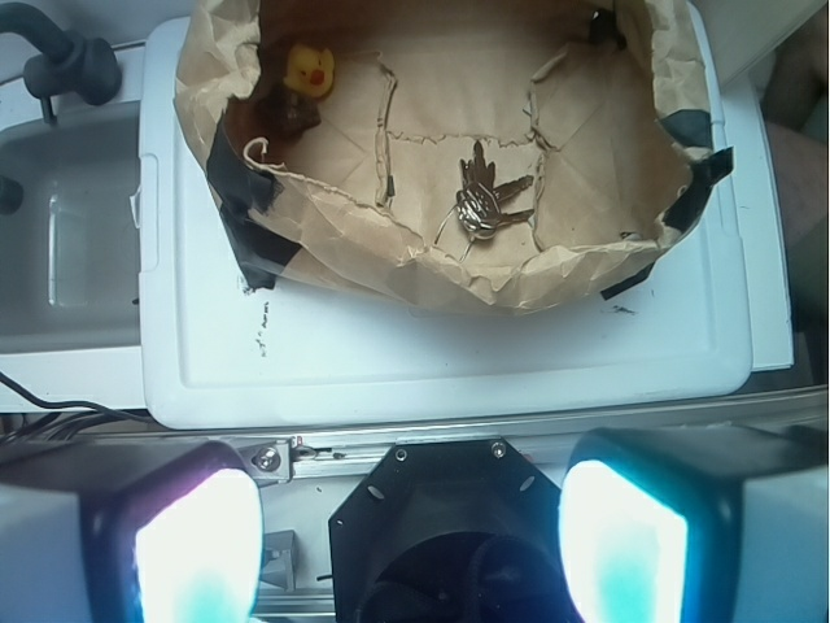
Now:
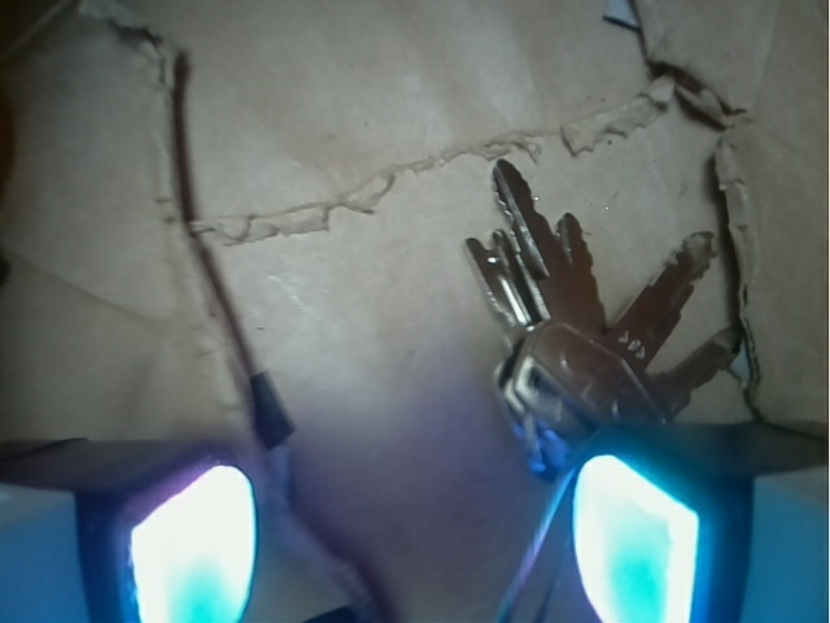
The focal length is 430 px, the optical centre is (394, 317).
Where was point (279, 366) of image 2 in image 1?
[396, 175]
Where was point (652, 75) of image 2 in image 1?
[530, 130]
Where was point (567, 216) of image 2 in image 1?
[492, 162]
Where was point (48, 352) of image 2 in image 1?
[328, 150]
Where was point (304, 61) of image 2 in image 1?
[431, 95]
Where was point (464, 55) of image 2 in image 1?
[477, 108]
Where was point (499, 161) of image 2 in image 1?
[477, 141]
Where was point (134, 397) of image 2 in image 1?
[351, 170]
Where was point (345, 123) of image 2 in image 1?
[437, 116]
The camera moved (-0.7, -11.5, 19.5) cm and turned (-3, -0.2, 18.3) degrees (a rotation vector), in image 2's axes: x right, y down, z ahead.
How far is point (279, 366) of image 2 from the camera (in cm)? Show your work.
Same point in image 1: (396, 175)
Lens distortion: small
With the camera's turn undone = (396, 175) rotated by (3, 0.2, -18.3) degrees = (348, 156)
Shift in y = 156 − 366 = -210 px
Pixels from centre = 156 − 317 = -161 px
Depth = (focal length × move down − pixels from centre × move ahead) / shift = (430 × (-11.5) − (-161) × 19.5) / (-210) = (-4945 − (-3139.5)) / (-210) = -1805.5 / (-210) = 8.6 cm
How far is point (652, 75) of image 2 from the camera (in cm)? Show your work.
Same point in image 1: (530, 130)
Lens distortion: too large to triangulate
Depth ≈ 8.5 cm
